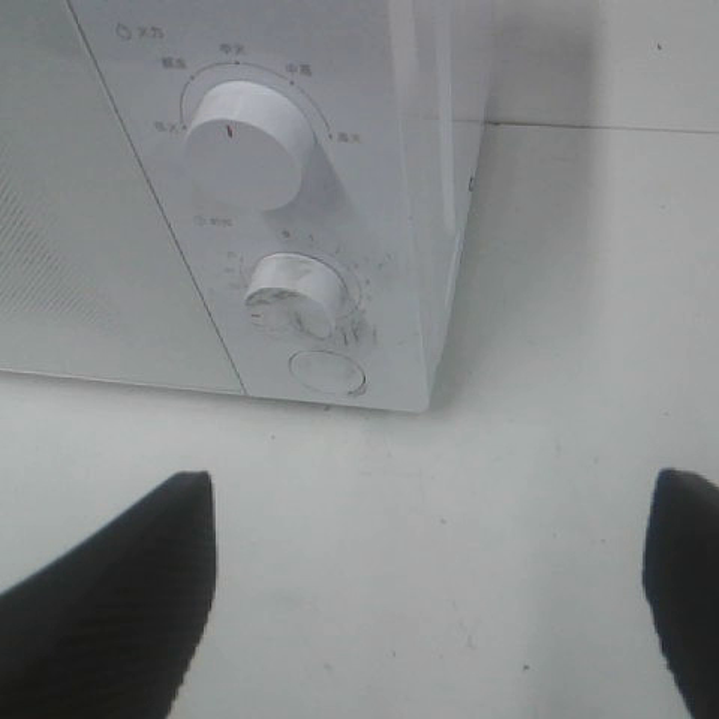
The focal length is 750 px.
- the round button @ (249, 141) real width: 3.5 cm
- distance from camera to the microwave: 24.3 cm
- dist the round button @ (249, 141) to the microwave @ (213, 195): 2.9 cm
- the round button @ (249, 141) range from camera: 22.3 cm
